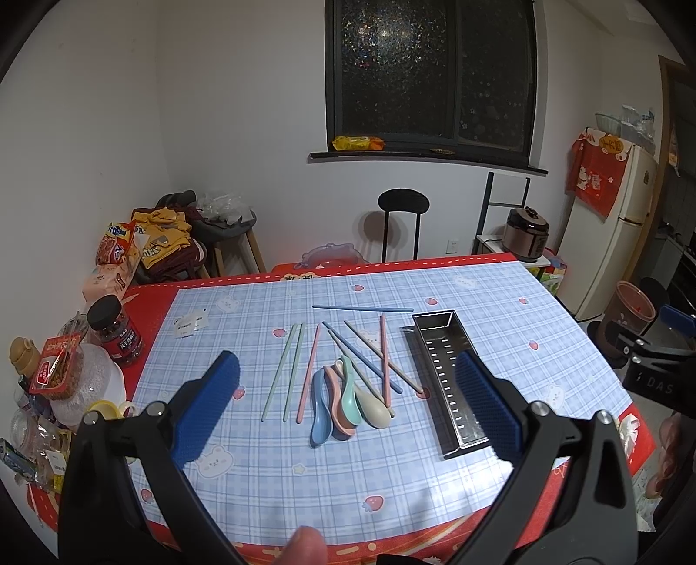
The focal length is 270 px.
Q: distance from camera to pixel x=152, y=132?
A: 87.8 cm
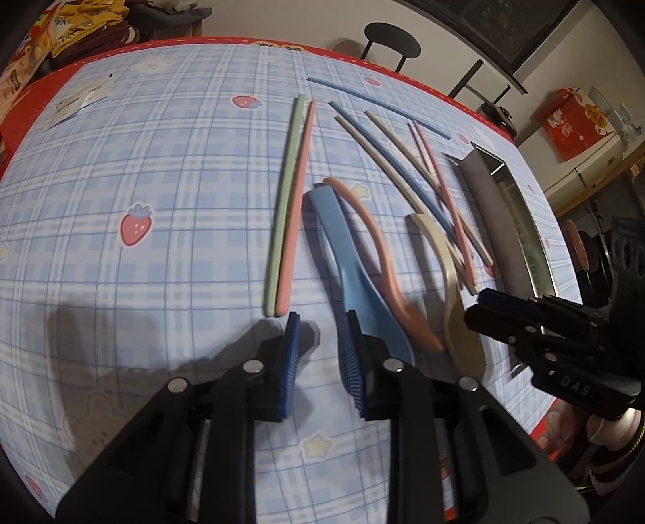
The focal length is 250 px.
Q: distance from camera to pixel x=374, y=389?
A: 7.0 cm
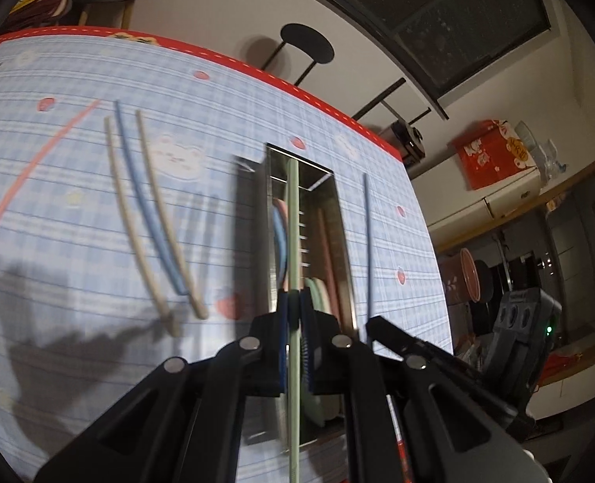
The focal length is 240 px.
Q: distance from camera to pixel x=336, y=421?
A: 17.8 cm
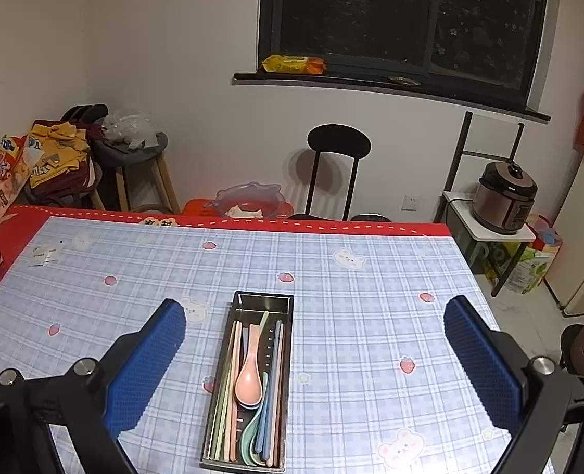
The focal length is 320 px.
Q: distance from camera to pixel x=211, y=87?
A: 121.7 cm
